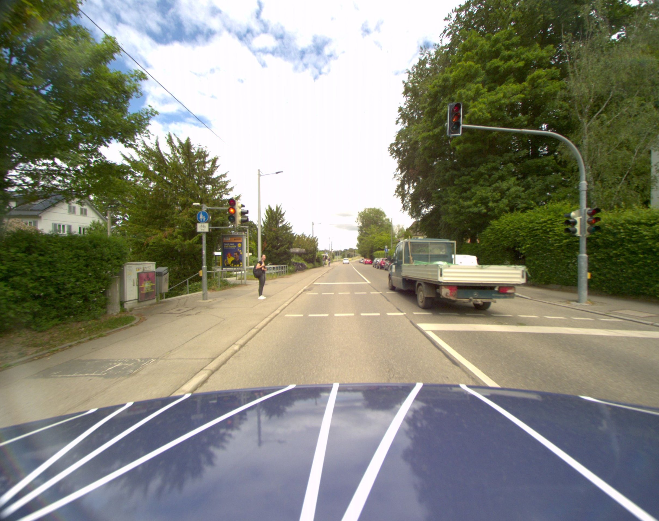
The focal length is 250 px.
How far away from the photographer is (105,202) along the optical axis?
6.32m

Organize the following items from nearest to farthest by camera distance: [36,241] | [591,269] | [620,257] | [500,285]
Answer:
[500,285]
[36,241]
[620,257]
[591,269]

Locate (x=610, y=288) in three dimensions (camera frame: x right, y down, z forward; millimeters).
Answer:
(10059, 1014, 8518)

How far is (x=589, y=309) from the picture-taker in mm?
7767

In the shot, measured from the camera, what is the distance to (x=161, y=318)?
6988 millimetres

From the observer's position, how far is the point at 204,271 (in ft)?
43.6

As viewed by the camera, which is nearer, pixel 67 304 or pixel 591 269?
pixel 67 304

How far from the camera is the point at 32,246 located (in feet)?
16.4

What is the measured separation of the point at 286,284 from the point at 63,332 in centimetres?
1034

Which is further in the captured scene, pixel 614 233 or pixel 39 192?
pixel 614 233

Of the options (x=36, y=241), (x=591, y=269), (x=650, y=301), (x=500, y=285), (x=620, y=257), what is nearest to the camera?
(x=500, y=285)

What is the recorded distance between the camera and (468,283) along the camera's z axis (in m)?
4.62

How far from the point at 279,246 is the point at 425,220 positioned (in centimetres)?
1847

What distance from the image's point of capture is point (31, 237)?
502 centimetres

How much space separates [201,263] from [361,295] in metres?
8.20

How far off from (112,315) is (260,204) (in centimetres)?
1560

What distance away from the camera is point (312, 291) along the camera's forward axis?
12488 millimetres

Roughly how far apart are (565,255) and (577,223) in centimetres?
317

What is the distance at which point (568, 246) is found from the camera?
32.5 ft

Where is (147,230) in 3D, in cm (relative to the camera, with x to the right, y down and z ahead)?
(-826, -134, 1146)

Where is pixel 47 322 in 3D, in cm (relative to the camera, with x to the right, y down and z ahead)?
(-576, 127, 523)

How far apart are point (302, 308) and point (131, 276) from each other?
5.11m
